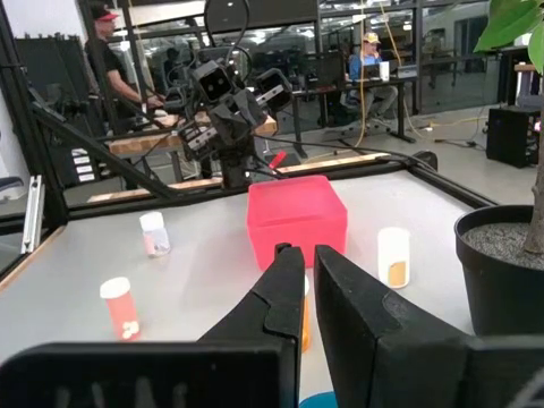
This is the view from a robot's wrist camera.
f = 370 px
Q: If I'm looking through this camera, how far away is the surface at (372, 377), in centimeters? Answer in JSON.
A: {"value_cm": 6.3}
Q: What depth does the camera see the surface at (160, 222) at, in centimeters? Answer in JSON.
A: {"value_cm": 55.1}
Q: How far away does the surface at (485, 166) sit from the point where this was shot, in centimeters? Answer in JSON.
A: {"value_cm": 331.3}
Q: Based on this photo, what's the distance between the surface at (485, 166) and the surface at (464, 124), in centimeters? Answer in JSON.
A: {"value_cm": 164.5}
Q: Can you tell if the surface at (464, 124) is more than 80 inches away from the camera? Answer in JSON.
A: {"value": true}
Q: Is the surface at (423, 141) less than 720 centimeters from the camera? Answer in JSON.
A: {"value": true}
